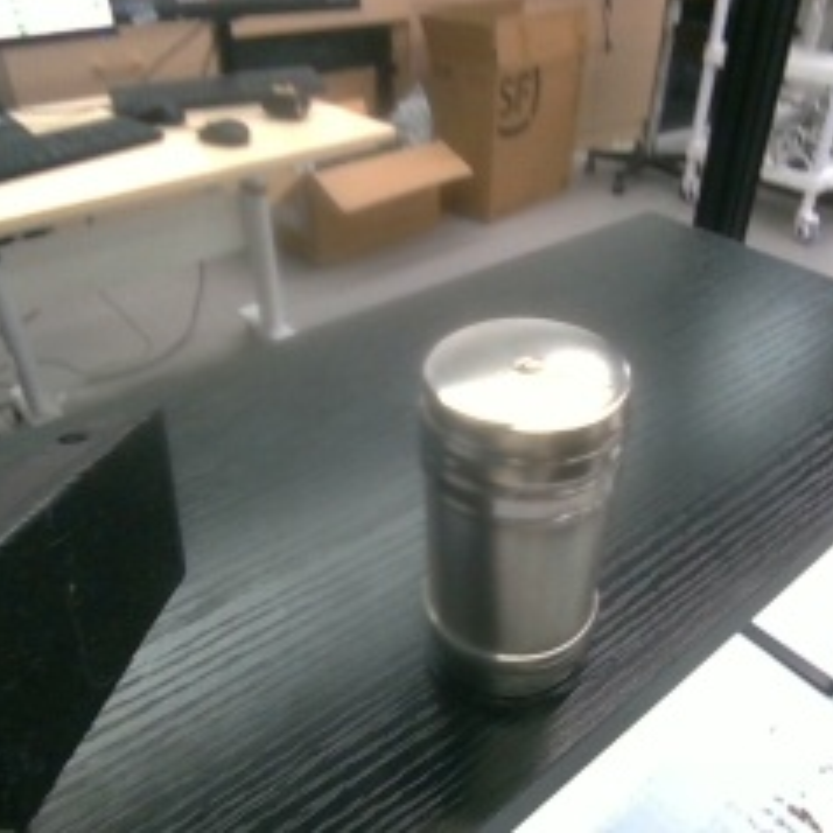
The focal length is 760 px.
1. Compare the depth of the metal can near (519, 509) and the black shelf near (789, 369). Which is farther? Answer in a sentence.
The black shelf is further away.
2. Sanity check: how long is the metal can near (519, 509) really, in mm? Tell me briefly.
Around 87 millimetres, longest side.
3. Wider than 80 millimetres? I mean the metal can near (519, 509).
No
